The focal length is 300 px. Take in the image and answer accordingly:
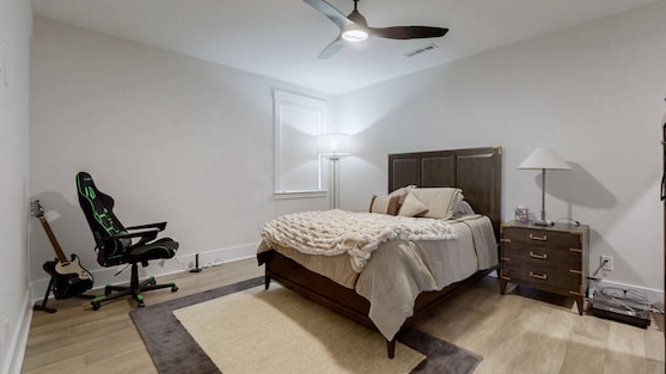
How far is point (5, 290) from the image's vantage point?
173 cm

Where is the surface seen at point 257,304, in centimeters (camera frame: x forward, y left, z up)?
(279, 68, -106)

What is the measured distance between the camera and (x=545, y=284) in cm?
260

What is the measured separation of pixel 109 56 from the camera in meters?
3.31

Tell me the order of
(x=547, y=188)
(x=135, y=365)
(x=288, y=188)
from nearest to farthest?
(x=135, y=365), (x=547, y=188), (x=288, y=188)

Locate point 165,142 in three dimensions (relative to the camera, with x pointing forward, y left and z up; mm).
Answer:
(3718, 2019, 546)

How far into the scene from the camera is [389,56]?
3.69m

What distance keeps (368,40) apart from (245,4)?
4.43ft

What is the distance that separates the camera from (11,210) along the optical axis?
195 cm

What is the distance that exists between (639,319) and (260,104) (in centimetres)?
474

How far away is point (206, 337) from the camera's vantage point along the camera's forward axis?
2.24 meters

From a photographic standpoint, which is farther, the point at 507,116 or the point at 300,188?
the point at 300,188

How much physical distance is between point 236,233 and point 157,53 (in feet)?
8.10

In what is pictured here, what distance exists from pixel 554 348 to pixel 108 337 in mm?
3162

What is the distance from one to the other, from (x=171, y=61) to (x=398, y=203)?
129 inches

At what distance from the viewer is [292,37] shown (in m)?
3.24

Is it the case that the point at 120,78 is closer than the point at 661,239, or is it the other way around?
the point at 661,239

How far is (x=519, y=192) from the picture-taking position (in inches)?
127

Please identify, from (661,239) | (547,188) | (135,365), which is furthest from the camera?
(547,188)

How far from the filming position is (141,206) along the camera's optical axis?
3576mm

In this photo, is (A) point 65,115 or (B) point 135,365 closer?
(B) point 135,365

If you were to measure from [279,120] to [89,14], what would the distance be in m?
2.41

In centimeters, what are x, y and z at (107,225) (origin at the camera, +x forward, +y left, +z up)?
(293, 210, -35)
